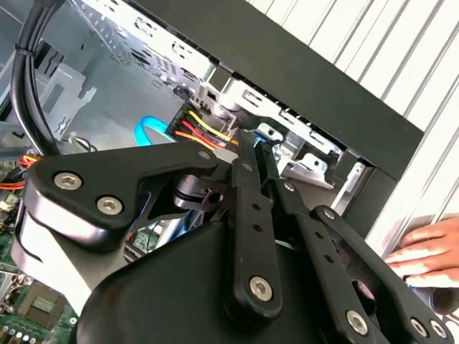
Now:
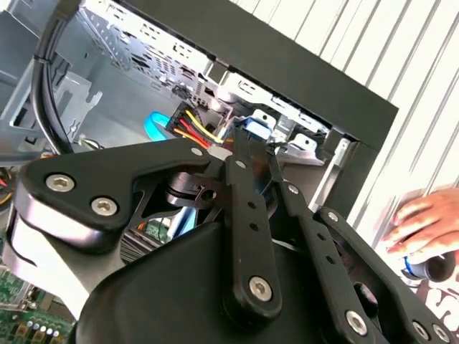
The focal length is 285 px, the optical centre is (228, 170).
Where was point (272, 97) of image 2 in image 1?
[281, 111]
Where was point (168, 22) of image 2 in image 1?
[166, 18]
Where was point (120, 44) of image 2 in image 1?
[118, 37]
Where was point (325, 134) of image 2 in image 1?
[338, 156]
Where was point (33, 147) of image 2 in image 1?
[21, 143]
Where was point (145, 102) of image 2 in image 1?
[144, 100]
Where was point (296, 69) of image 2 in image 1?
[310, 80]
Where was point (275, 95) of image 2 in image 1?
[283, 109]
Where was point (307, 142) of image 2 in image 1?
[316, 163]
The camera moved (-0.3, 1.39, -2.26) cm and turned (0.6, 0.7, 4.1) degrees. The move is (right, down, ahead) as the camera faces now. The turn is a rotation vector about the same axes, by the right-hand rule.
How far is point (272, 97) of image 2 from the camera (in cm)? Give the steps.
Same point in image 1: (281, 111)
Lens distortion: small
With the camera's turn undone = (281, 111) rotated by (-0.6, -0.7, -4.1) degrees = (273, 111)
Shift in y = 111 − 97 = 14 px
Pixels from centre = 111 − 170 = -59 px
Depth = (focal length × move down − pixels from centre × move ahead) / shift = (285 × 1.39 − (-59) × (-2.26)) / 14 = (396.15 − 133.34) / 14 = 262.81 / 14 = 18.8 cm
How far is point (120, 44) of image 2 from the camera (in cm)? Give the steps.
Same point in image 1: (118, 37)
Lens distortion: small
With the camera's turn undone = (118, 37) rotated by (-0.6, -0.7, -4.1) degrees = (105, 48)
Shift in x = 105 − 120 = -15 px
Pixels from centre = 105 − 228 = -123 px
Depth = (focal length × move right − pixels from centre × move ahead) / shift = (285 × (-0.3) − (-123) × (-2.26)) / (-15) = (-85.5 − 277.98) / (-15) = -363.48 / (-15) = 24.2 cm
